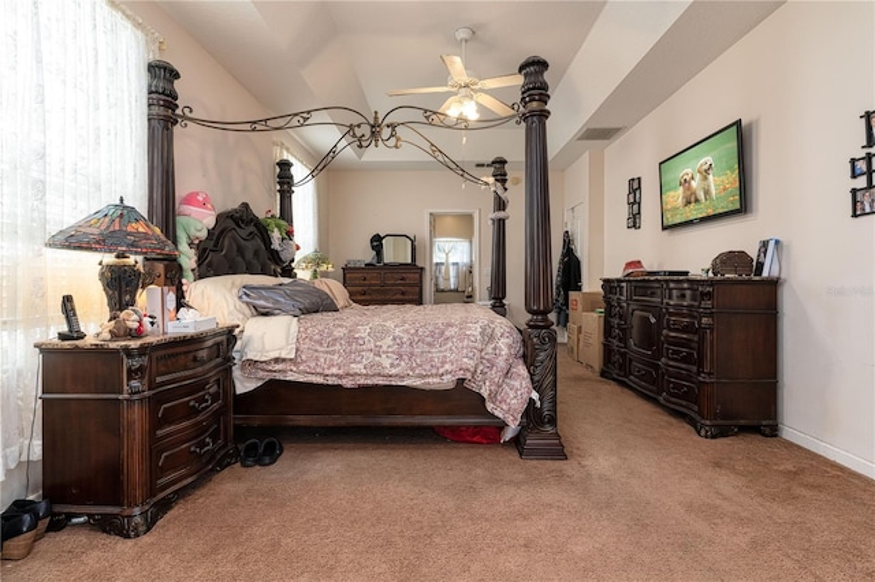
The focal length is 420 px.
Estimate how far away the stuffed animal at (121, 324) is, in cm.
173.8
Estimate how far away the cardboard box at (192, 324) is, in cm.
194.3
